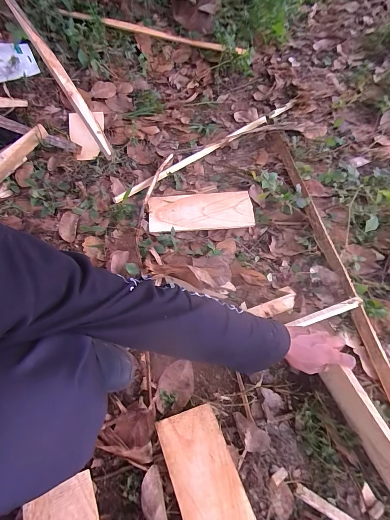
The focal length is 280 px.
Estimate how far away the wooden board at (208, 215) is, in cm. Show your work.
Endpoints: (148, 215), (252, 208)
Real span ≈ 31.3 cm
Span in the image = √((252 - 148)² + (215 - 208)²) = 104 px
Distance from the camera = focal length · real span / span in the image = 280 · 31.3 / 104 = 84.3 cm
